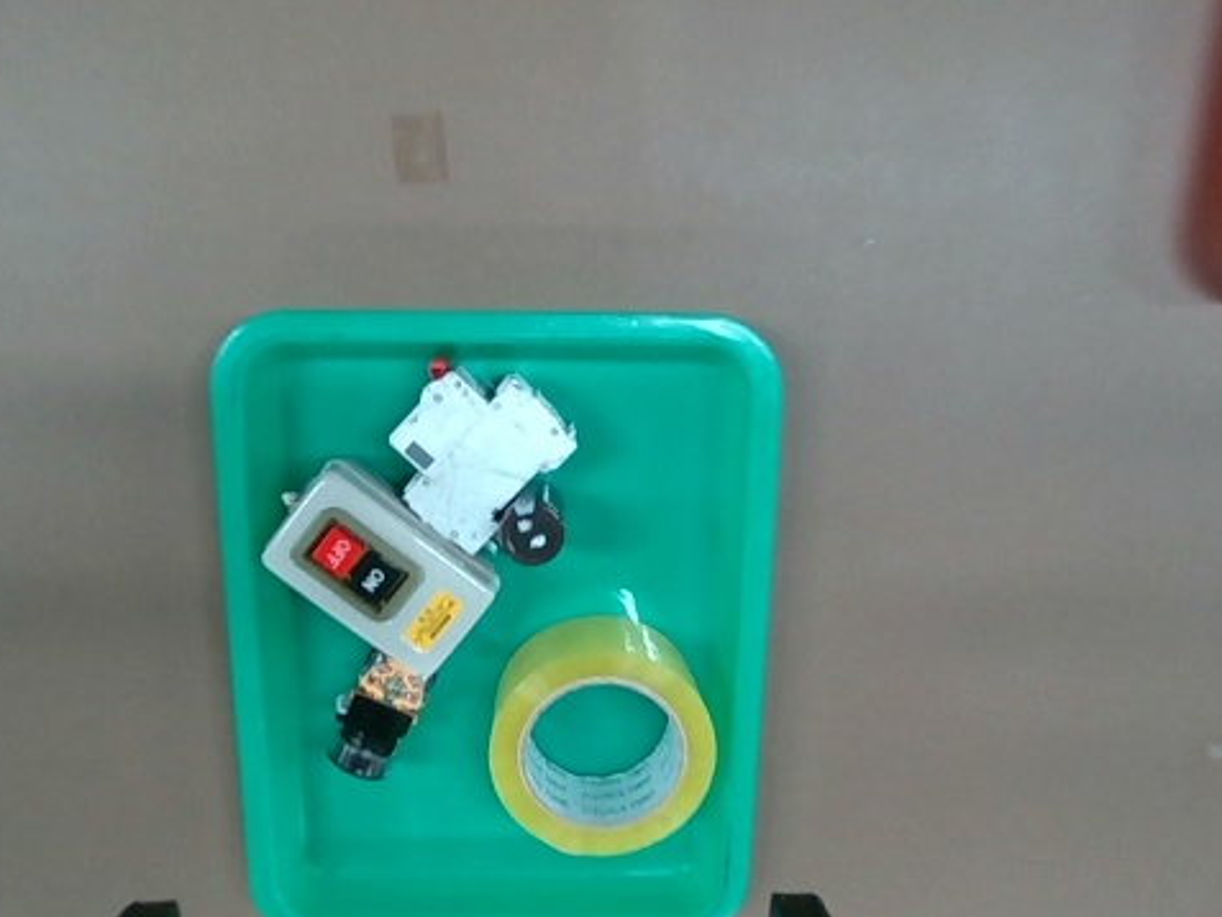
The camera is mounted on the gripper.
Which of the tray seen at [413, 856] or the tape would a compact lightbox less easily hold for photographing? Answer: the tray
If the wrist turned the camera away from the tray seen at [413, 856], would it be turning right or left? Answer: right
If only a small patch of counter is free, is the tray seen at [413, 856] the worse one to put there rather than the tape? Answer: yes
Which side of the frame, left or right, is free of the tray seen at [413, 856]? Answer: right
